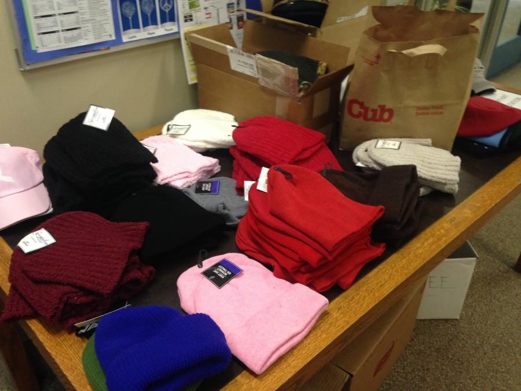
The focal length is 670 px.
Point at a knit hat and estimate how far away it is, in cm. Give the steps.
Position in the image: (252, 310)
Edge pixels: (178, 278), (308, 332)
Apparent size = √((308 - 178)² + (332 - 278)²) = 141 px
Physical size ≈ 25.8 cm
Distance = focal length · physical size / apparent size = 670 · 25.8 / 141 = 122.6 cm
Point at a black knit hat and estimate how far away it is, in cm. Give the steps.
Position in the image: (169, 221)
Edge pixels: (116, 208), (217, 234)
Apparent size = √((217 - 116)² + (234 - 208)²) = 104 px
Physical size ≈ 21.7 cm
Distance = focal length · physical size / apparent size = 670 · 21.7 / 104 = 139.8 cm
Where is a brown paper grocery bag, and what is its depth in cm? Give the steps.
Position in the image: (410, 77)
Edge pixels: (351, 149), (460, 13)
Apparent size = √((460 - 351)² + (149 - 13)²) = 174 px
Physical size ≈ 41.1 cm
Distance = focal length · physical size / apparent size = 670 · 41.1 / 174 = 158.3 cm
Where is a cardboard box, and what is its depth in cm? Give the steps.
Position in the image: (270, 76)
Edge pixels: (193, 56), (339, 92)
Apparent size = √((339 - 193)² + (92 - 56)²) = 150 px
Physical size ≈ 38.9 cm
Distance = focal length · physical size / apparent size = 670 · 38.9 / 150 = 173.8 cm
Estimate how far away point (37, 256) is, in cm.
126.1
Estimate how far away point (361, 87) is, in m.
1.618
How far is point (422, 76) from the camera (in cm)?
154.7
